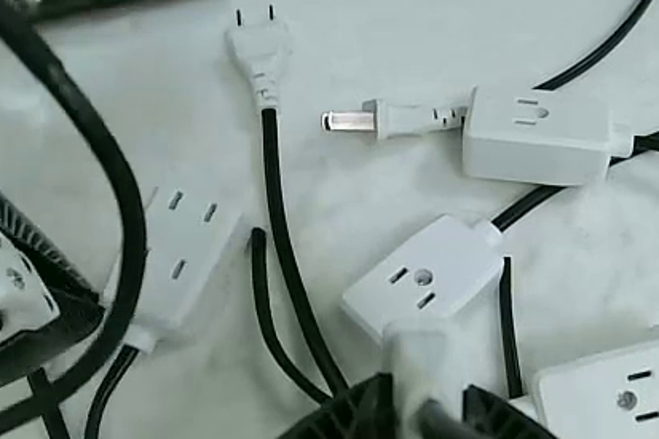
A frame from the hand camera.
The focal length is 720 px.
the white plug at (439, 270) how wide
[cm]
about 2.8 cm

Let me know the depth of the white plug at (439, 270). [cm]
about 22.3 cm

